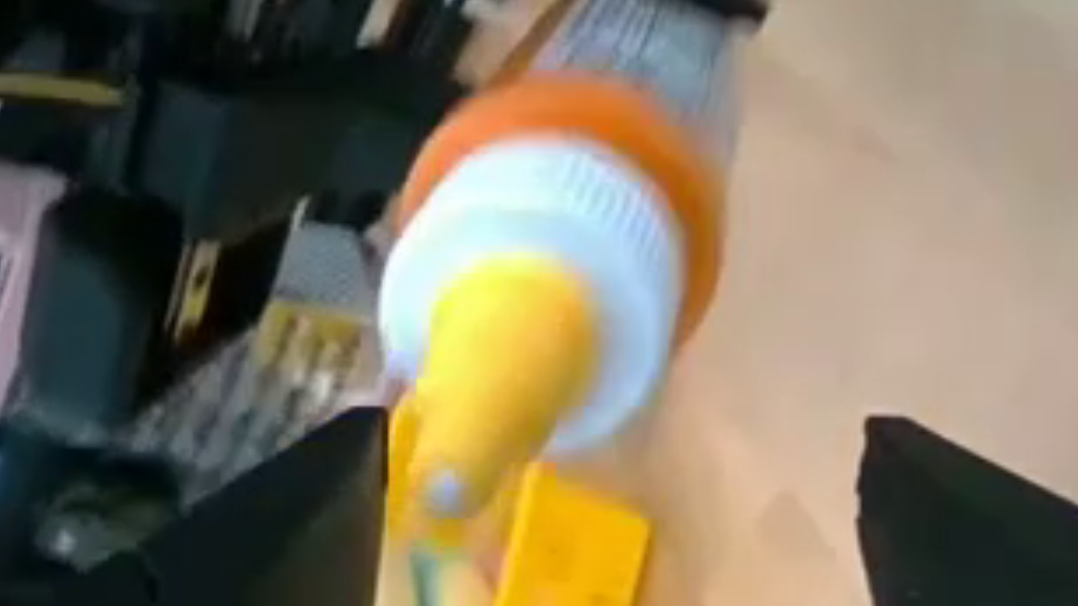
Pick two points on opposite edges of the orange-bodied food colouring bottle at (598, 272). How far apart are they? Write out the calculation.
True span ≈ 3.1 cm
Edge pixels: (403, 226), (709, 299)
Apparent span = √((709 - 403)² + (299 - 226)²) = 315 px
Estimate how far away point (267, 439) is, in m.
0.588
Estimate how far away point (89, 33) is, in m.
0.184
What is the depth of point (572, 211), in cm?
10.0
